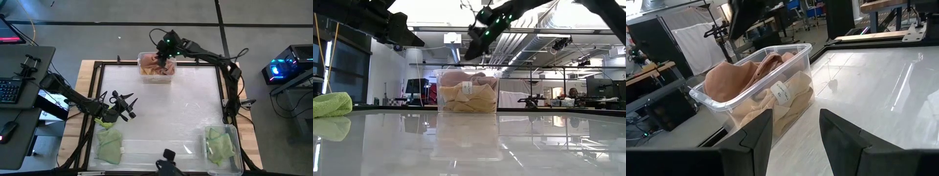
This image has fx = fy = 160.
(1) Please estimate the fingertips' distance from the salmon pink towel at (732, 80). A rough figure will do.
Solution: 26 centimeters
